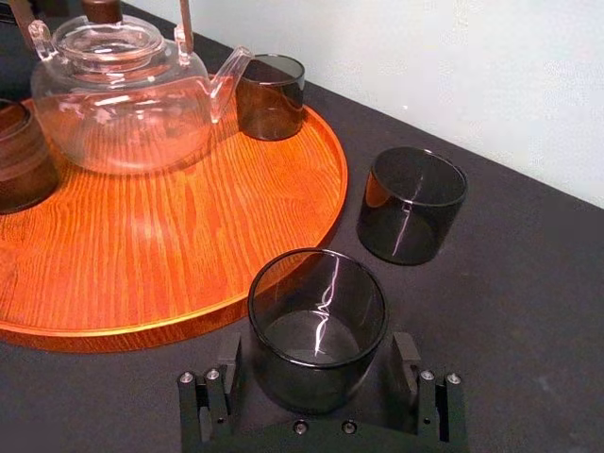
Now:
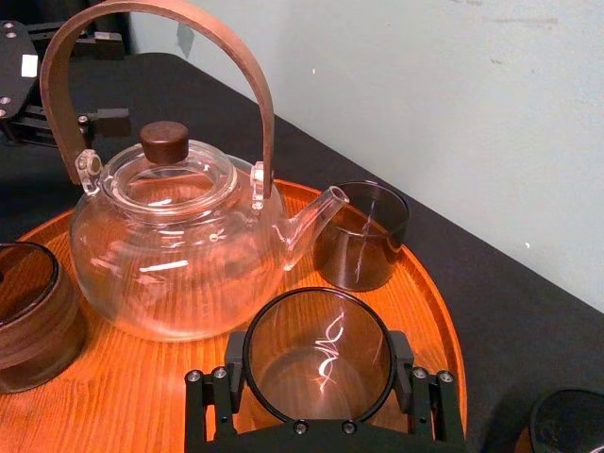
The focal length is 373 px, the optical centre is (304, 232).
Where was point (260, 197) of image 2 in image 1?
[185, 54]
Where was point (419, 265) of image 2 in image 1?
[319, 119]
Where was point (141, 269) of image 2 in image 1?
[97, 106]
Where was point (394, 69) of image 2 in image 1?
out of view
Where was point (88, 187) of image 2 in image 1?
[42, 54]
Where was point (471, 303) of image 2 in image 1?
[360, 145]
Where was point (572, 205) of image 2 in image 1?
[427, 64]
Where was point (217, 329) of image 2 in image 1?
[164, 163]
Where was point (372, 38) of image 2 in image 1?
out of view
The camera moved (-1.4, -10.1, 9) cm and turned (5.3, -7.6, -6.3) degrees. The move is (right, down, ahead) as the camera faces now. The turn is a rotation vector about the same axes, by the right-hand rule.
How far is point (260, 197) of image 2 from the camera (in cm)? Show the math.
In image 1: (185, 54)
Lens distortion: small
Corrected for the turn = (185, 54) rotated by (-5.3, 7.6, 6.3) degrees = (258, 91)
Disparity in y = 91 − 197 = -106 px
Pixels from centre = 91 − 232 = -141 px
Depth = (focal length × move down − pixels from centre × move ahead) / disparity = (373 × (-10.1) − (-141) × 9) / (-106) = (-3767.3 − (-1269)) / (-106) = -2498.3 / (-106) = 23.6 cm
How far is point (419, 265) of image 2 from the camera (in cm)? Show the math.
In image 1: (319, 119)
Lens distortion: small
Corrected for the turn = (319, 119) rotated by (-5.3, 7.6, 6.3) degrees = (379, 159)
Disparity in y = 159 − 265 = -106 px
Pixels from centre = 159 − 232 = -73 px
Depth = (focal length × move down − pixels from centre × move ahead) / disparity = (373 × (-10.1) − (-73) × 9) / (-106) = (-3767.3 − (-657)) / (-106) = -3110.3 / (-106) = 29.3 cm
